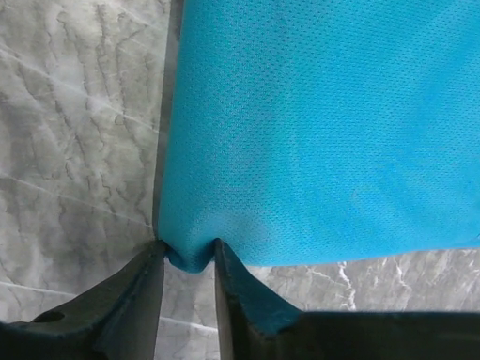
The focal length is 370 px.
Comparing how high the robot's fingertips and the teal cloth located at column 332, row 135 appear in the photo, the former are lower.
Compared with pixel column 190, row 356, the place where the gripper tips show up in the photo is higher.
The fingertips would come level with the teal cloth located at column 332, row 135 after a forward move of 3.3 cm.
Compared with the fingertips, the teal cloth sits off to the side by 5.7 cm to the right.
